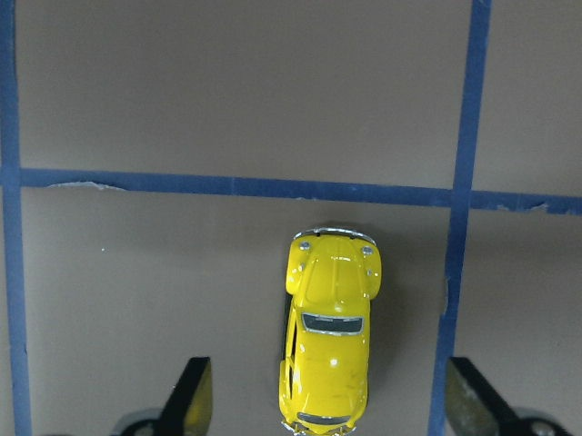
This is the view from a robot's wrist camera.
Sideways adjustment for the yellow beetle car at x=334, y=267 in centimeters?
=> right: 0.7 cm
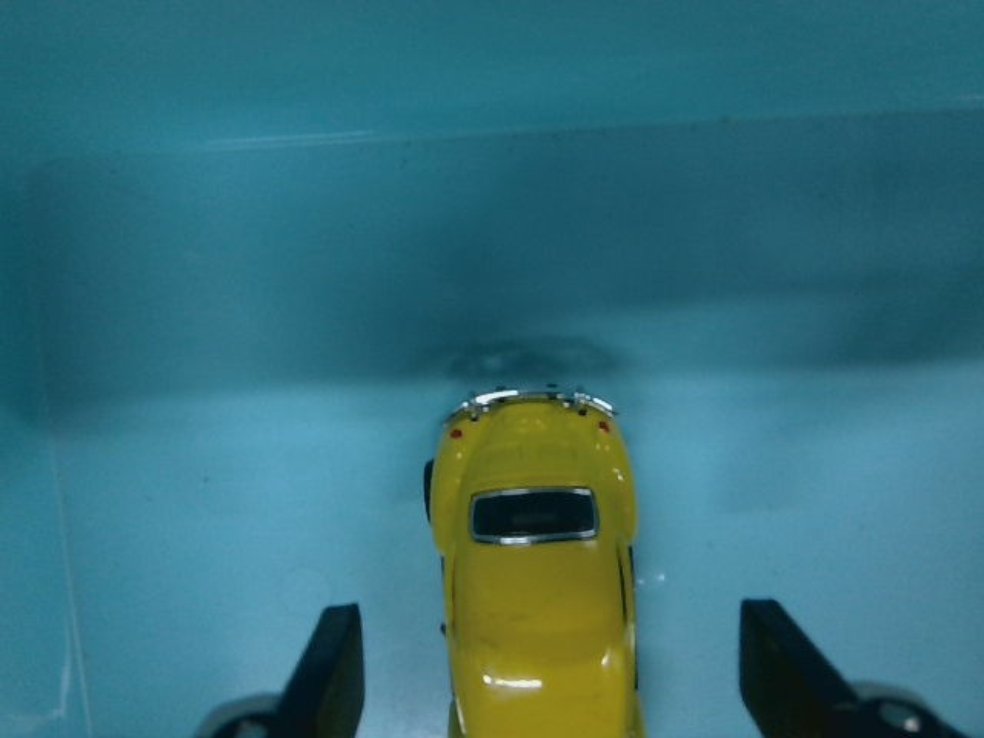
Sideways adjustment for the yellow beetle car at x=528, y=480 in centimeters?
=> left: 0.5 cm
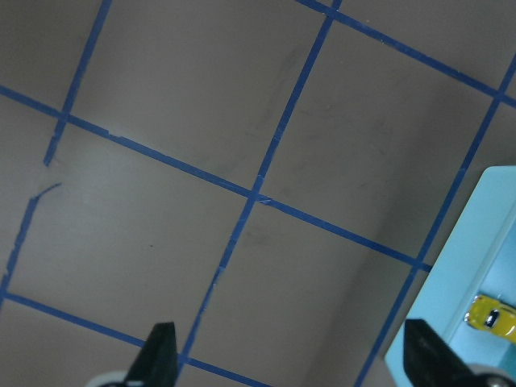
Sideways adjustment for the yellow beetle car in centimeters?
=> right: 28.5 cm
